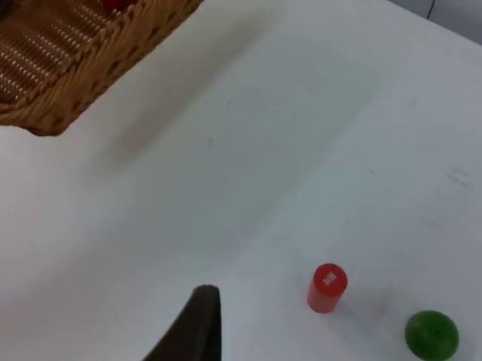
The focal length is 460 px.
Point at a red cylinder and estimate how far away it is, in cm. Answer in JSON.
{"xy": [328, 285], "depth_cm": 38.9}
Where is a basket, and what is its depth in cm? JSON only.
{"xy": [65, 50], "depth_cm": 45.0}
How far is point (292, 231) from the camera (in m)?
0.479
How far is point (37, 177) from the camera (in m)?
0.529
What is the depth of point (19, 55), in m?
0.447
